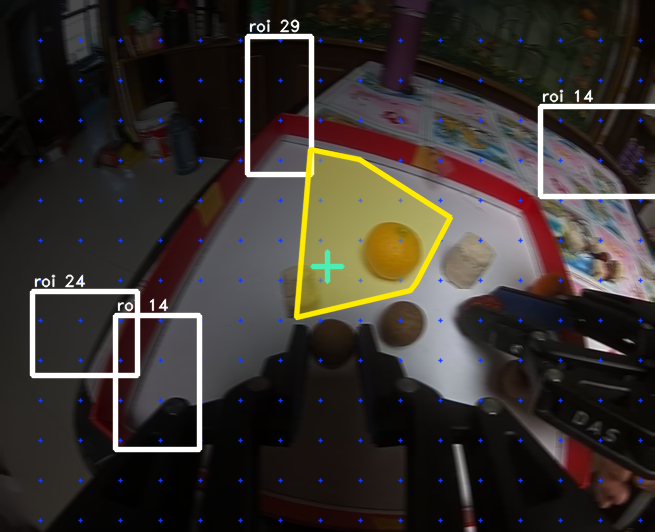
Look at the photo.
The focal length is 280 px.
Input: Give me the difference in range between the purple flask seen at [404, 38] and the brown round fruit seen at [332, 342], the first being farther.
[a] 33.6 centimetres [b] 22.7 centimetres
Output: b
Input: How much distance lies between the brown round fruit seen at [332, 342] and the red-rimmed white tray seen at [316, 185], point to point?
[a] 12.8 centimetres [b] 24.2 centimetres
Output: a
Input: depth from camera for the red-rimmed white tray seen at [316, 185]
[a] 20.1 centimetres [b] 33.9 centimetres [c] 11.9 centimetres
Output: a
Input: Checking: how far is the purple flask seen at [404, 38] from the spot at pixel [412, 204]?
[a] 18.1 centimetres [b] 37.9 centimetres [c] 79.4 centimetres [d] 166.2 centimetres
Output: b
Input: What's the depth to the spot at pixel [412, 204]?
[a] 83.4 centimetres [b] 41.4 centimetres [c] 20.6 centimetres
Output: c
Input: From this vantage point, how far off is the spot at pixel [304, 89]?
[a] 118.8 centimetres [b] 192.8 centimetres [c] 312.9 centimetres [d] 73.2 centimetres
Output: a
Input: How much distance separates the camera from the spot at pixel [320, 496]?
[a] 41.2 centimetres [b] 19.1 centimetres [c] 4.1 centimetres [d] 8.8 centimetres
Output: d
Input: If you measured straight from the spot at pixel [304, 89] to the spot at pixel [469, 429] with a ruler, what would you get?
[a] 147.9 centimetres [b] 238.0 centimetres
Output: a
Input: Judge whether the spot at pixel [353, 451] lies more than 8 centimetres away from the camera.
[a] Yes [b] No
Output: a
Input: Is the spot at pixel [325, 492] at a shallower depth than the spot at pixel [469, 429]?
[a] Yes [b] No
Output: b
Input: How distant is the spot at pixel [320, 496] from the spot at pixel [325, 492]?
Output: 0.3 centimetres
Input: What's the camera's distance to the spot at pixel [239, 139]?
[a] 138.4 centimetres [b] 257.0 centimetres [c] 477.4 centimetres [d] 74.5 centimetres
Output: a
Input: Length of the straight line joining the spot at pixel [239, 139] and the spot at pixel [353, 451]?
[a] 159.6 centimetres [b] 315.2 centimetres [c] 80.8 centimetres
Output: a
